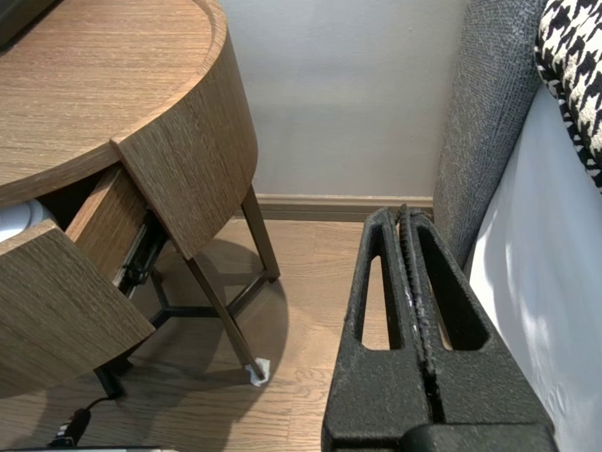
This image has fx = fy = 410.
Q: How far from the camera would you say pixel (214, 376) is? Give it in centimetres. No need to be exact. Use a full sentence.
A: The depth of pixel (214, 376) is 84 cm.
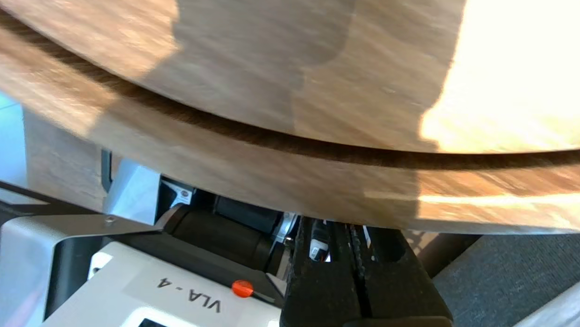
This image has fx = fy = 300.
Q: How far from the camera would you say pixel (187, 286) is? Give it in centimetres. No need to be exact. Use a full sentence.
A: The depth of pixel (187, 286) is 30 cm.
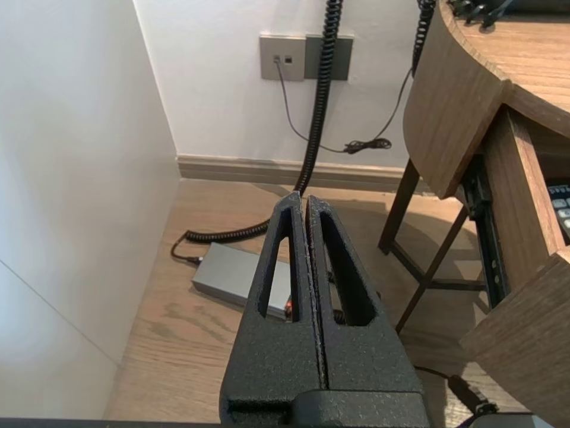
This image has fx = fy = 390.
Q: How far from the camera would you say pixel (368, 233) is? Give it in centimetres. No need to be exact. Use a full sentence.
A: The depth of pixel (368, 233) is 91 cm.
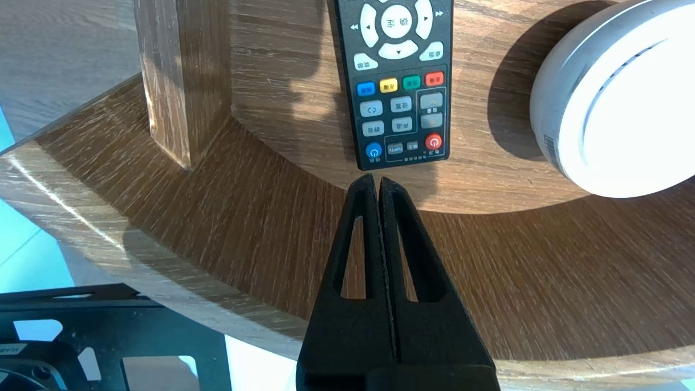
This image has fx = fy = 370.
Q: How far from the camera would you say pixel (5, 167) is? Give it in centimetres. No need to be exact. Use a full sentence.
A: The depth of pixel (5, 167) is 9 cm.
